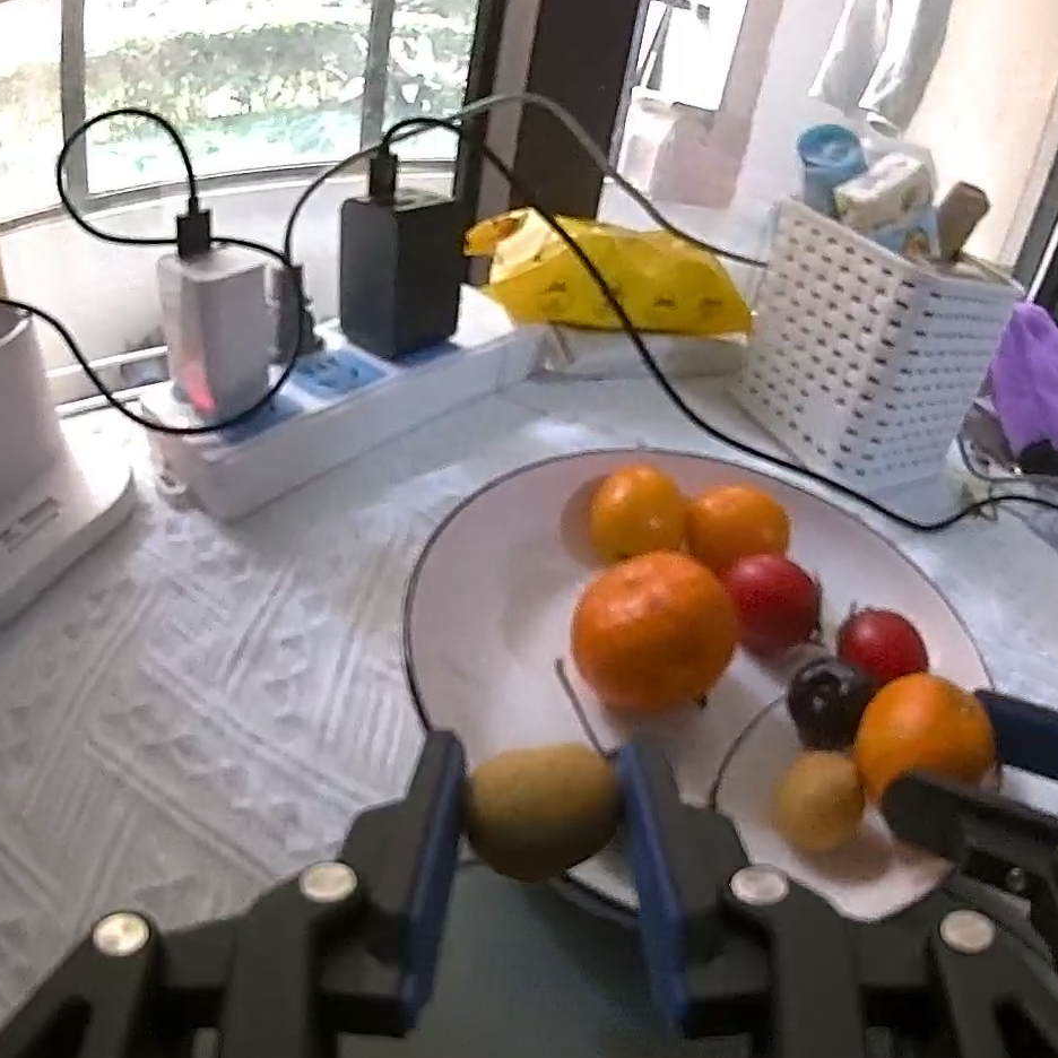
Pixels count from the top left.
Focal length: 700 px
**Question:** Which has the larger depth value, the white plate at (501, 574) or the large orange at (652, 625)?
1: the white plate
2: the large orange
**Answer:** 1

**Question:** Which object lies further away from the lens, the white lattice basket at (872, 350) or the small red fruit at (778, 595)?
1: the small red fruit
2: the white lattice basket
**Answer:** 2

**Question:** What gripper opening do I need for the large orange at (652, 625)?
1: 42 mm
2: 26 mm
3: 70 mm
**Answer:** 1

